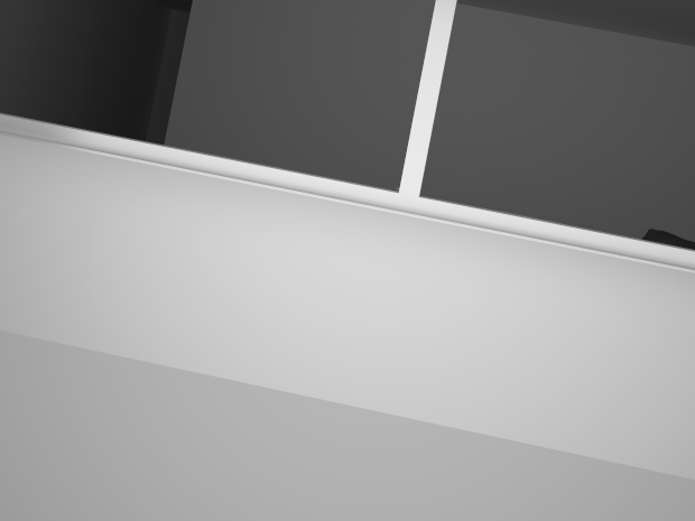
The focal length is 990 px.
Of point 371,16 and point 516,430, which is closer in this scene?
point 516,430

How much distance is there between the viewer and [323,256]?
422 centimetres

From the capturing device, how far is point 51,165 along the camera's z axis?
14.1 ft

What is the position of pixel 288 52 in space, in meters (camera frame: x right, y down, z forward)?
(-0.58, -2.02, 9.46)

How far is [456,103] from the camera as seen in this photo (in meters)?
9.35

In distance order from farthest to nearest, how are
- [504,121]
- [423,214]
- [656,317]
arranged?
[504,121], [656,317], [423,214]

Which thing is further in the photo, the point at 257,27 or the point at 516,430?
the point at 257,27

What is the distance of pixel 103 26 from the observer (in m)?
11.2

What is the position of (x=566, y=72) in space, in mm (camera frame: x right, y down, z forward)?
(2091, -1778, 9217)

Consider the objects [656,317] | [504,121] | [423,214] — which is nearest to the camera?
[423,214]

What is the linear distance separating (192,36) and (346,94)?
163 centimetres

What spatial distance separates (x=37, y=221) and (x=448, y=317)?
1811 millimetres

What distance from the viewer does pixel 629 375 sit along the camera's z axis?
4147mm

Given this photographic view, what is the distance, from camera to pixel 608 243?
3.78 metres

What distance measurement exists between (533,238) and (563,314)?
587 mm

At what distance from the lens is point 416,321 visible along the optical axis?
4210mm

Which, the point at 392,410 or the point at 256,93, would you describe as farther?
the point at 256,93

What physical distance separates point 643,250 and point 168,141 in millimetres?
6672

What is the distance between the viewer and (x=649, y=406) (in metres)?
4.15

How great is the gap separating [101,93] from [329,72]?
11.5ft

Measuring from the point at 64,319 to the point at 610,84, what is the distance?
21.0ft

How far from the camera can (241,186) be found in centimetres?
421

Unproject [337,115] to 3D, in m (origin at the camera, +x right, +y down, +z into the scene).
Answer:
(-0.09, -1.39, 9.48)
